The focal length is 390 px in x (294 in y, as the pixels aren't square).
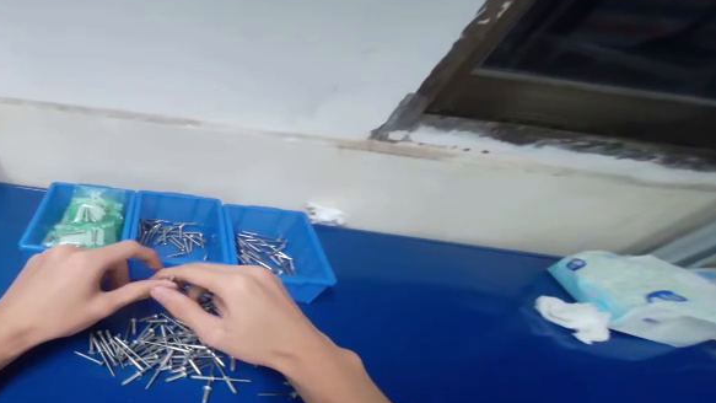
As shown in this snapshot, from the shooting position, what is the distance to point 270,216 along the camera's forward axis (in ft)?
1.550

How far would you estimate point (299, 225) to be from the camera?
0.485m

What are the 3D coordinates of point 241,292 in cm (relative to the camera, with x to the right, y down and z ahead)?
(-6.2, 7.2, 24.9)

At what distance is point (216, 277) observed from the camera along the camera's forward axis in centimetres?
25.8

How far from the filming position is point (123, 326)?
10.74 inches

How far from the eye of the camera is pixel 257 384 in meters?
0.283

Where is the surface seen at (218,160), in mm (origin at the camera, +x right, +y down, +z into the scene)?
(-146, -74, 479)

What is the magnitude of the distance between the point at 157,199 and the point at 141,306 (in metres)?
0.180

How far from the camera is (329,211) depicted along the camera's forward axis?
0.575 meters

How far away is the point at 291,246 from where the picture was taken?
474 millimetres

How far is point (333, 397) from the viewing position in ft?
0.822

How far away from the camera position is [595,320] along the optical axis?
544 millimetres

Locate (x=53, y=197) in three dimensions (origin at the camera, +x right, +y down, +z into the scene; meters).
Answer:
(-0.281, -0.027, 0.332)
